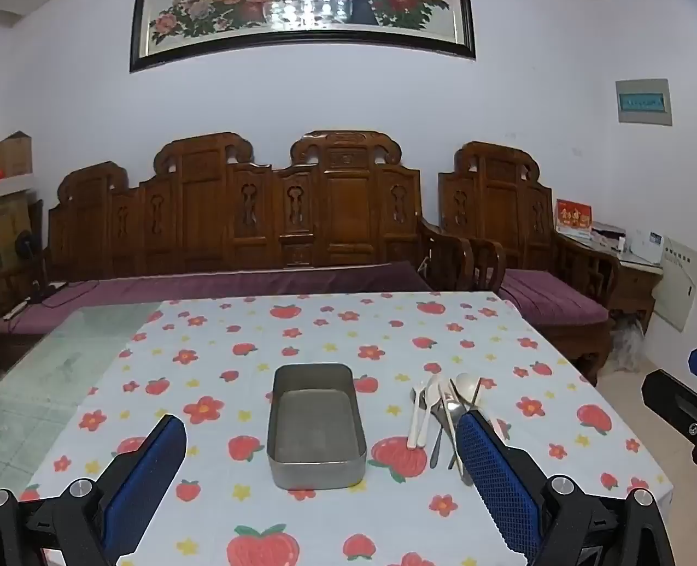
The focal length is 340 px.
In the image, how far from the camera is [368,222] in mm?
1573

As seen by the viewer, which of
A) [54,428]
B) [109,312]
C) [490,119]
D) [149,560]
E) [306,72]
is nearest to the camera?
[149,560]

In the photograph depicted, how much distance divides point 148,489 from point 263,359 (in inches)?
23.24

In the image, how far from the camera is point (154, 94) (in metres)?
1.341

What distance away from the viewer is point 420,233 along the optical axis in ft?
5.153

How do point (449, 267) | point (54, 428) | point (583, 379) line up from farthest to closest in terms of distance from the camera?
point (449, 267)
point (583, 379)
point (54, 428)

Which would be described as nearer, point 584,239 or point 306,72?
point 306,72

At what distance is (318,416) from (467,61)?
182.2 centimetres

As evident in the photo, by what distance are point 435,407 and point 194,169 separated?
151.6 cm

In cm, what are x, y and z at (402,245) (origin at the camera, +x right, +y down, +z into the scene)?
(25.9, -18.3, 159.1)

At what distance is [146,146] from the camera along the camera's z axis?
1.425m

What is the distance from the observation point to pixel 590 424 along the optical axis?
44.1cm

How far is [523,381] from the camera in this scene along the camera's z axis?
574mm

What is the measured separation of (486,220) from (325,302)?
3.714ft

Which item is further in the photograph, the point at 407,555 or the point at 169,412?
the point at 169,412

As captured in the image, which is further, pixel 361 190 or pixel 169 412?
pixel 361 190

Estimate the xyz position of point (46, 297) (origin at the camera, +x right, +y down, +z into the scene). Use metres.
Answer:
(-1.555, 0.019, 1.217)

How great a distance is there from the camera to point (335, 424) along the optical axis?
18.55 inches

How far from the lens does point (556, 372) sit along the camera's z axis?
59.4 cm

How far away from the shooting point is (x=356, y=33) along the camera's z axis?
1345 mm

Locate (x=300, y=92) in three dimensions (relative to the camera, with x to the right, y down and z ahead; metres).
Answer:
(-0.212, -0.938, 1.439)

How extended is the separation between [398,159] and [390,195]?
0.186 metres

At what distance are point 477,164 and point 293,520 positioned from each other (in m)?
1.719
